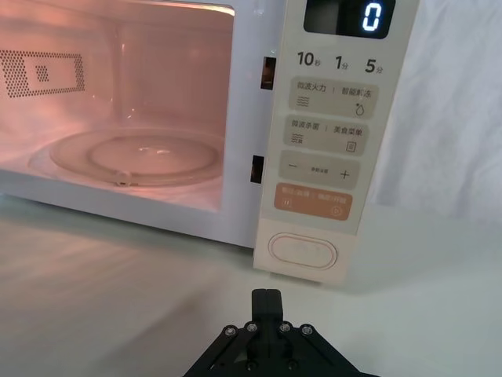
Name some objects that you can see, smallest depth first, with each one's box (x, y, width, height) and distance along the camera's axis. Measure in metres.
1. white microwave oven: [0, 0, 419, 282]; 0.232 m
2. glass turntable plate: [50, 128, 174, 58]; 0.403 m
3. white cloth: [369, 0, 133, 225]; 0.503 m

